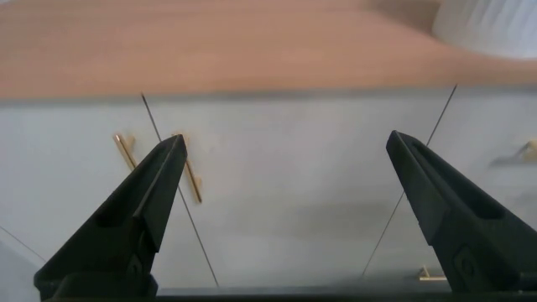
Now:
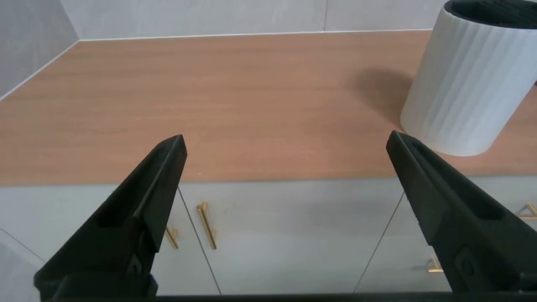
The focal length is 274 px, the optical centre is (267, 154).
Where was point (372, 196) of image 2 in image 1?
[410, 95]
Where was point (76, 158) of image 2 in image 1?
out of view
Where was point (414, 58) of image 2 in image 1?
out of view
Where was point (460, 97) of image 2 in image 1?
out of view
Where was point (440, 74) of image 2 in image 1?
out of view
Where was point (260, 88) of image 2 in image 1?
out of view
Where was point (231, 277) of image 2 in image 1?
[220, 242]
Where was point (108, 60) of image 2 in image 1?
out of view
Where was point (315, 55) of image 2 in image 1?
out of view
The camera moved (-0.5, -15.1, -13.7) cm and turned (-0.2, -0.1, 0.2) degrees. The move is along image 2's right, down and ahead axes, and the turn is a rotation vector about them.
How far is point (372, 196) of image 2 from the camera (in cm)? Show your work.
Same point in image 1: (410, 95)
Lens distortion: small
Corrected for the turn = (410, 95) rotated by (0.2, 0.1, -0.2) degrees = (411, 93)
Parallax in y = 93 - 196 = -103 px
Pixels from centre = 93 - 154 = -61 px
Depth = (focal length · move down - pixels from centre · move ahead) / parallax = (274 · (-15.1) - (-61) · (-13.7)) / (-103) = (-4137.4 - 835.7) / (-103) = -4973.1 / (-103) = 48.3 cm
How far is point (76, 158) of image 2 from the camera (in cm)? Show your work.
Same point in image 1: out of view, so can't triangulate
Estimated depth ≈ 44.3 cm
